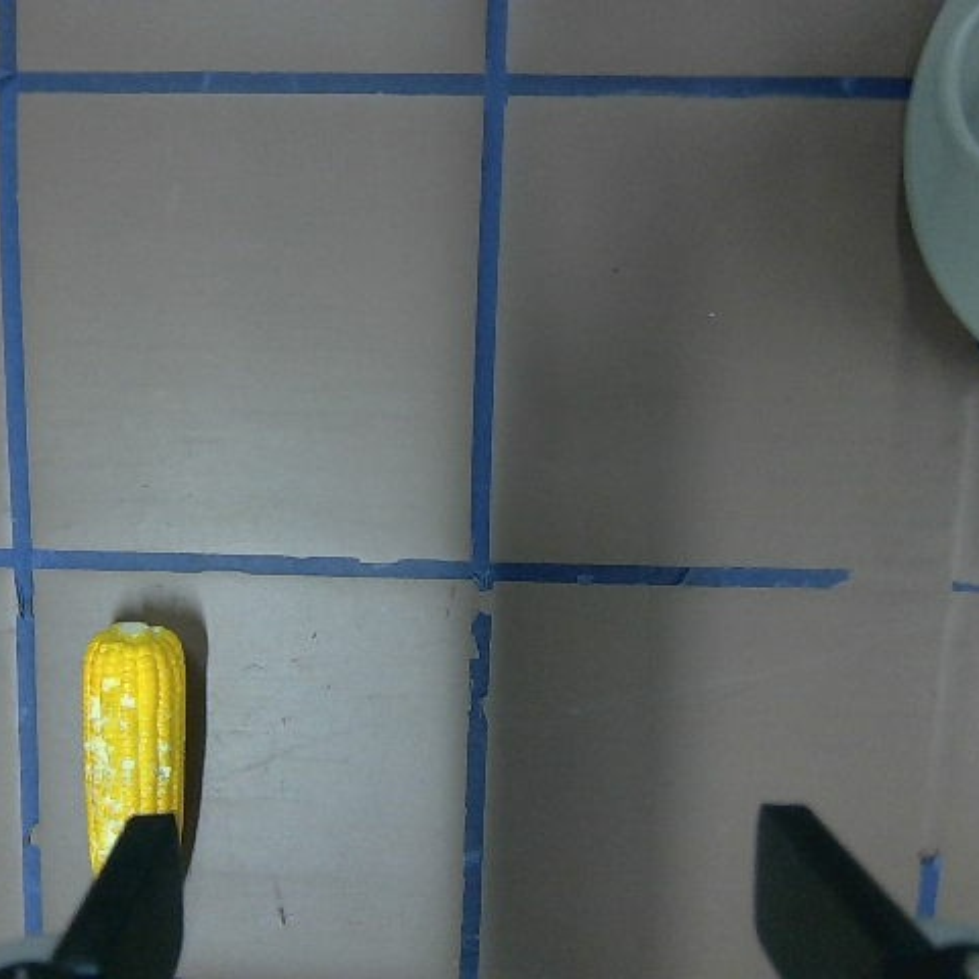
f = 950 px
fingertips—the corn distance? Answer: Around 0.323 m to the corn.
